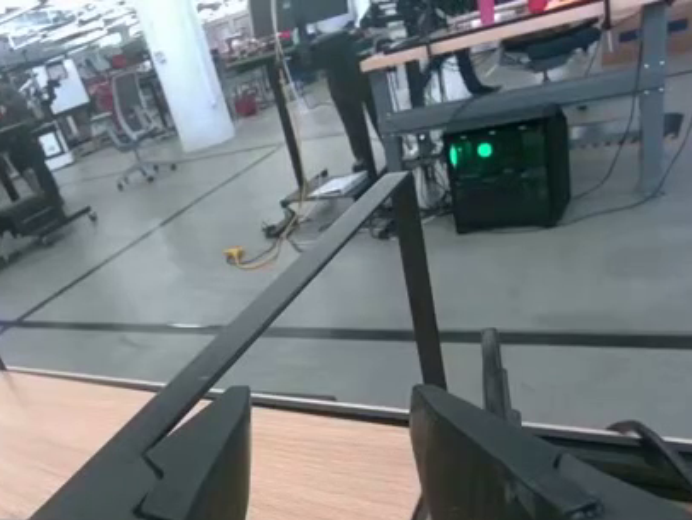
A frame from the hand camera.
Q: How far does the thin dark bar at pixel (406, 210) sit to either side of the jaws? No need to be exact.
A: Should be 4 centimeters to the right.
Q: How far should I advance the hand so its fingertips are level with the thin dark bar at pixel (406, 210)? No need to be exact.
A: 13 centimeters more.
